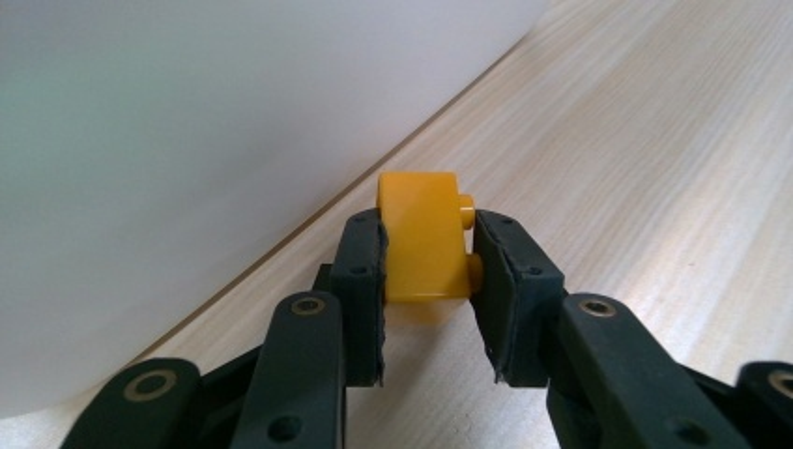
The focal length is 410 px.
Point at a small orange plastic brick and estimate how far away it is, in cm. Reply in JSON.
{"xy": [425, 210], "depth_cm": 8.7}
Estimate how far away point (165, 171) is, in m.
0.069
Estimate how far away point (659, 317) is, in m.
0.131
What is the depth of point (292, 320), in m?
0.065
